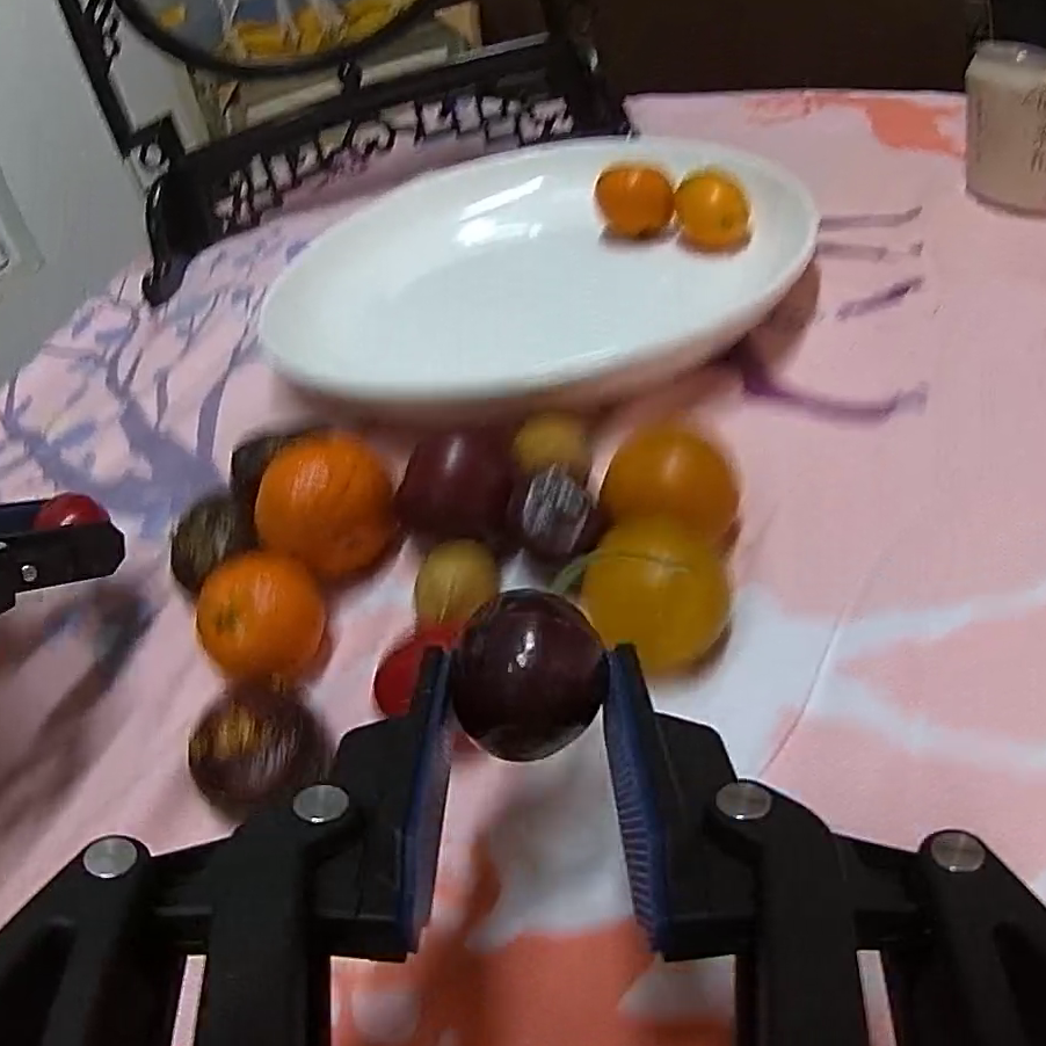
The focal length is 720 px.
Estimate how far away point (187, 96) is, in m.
1.29
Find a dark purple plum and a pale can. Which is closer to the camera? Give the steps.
Dark purple plum: at (531, 689), depth ≈ 11.1 cm
Pale can: at (1019, 123), depth ≈ 27.2 cm
Comparison: 11.1 < 27.2
Closer to the camera: dark purple plum
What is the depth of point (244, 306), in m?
0.41
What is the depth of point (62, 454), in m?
0.34
